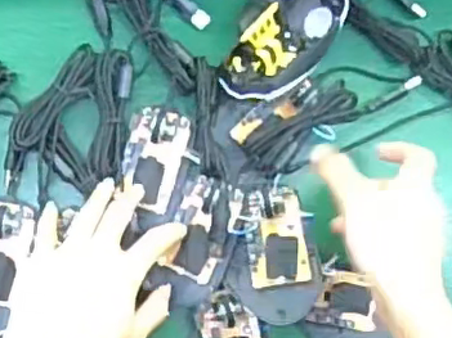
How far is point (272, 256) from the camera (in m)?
0.568
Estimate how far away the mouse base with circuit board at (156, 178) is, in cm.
57.9
